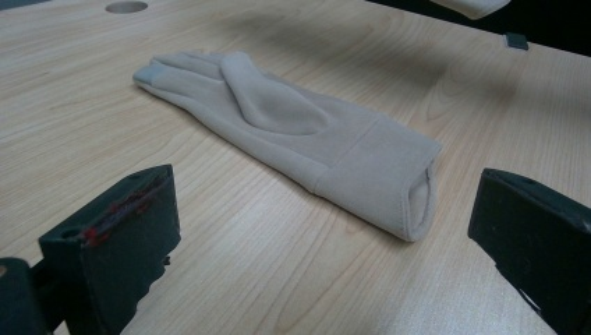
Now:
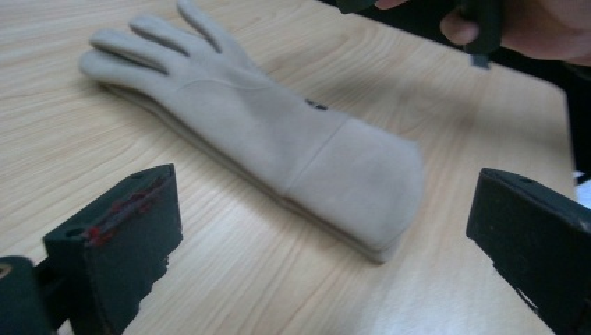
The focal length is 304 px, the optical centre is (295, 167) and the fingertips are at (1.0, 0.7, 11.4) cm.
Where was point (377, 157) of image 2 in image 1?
[401, 154]
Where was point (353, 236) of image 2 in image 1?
[378, 226]
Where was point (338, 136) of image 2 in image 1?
[363, 135]
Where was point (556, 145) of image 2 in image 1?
out of view
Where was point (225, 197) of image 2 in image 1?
[254, 187]
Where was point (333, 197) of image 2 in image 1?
[359, 193]
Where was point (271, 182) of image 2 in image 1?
[299, 179]
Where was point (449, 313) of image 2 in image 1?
[481, 296]
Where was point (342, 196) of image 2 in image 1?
[367, 191]
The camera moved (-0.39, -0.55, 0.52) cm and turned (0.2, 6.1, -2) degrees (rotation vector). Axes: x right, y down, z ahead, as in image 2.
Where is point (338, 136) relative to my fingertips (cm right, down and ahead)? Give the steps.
In image 1: (363, 135)
Lens distortion: small
With the camera's turn undone = (363, 135) rotated by (-0.2, -6.1, 2) degrees = (331, 138)
Parallax in x = 331 - 338 = -7 px, too small to triangulate
Depth by eye ≈ 16.6 cm
Right of the camera = (x - centre x) * depth / focal length = (338 - 295) * 16.6 / 304 = 2.3 cm
Down from the camera = (y - centre y) * depth / focal length = (136 - 167) * 16.6 / 304 = -1.7 cm
Offset = (right, down, depth) - fingertips = (2.3, -1.7, 16.6) - (1.0, 0.7, 11.4) = (1.3, -2.4, 5.2) cm
Between the fingers? no
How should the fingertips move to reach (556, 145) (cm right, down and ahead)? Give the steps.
In image 1: out of view, so can't triangulate
Depth by eye ≈ 25.4 cm
Right of the camera ≈ 22.1 cm
Down from the camera ≈ -1.9 cm
Offset = (right, down, depth) - fingertips = (22.1, -1.9, 25.4) - (1.0, 0.7, 11.4) = (21.1, -2.6, 14.0) cm
Between the fingers? no
